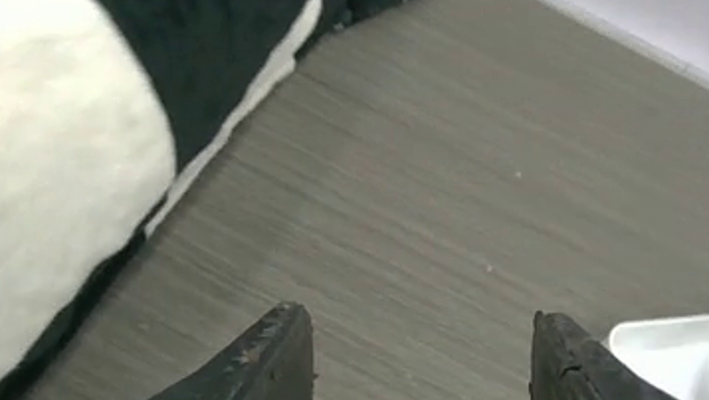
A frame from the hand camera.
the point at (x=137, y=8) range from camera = 31.3 cm.
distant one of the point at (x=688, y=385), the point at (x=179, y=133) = The point at (x=688, y=385).
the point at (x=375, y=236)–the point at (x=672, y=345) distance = 17.6 cm.
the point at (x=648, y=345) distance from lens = 45.0 cm.
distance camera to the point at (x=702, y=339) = 46.1 cm.
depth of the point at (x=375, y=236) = 47.9 cm.
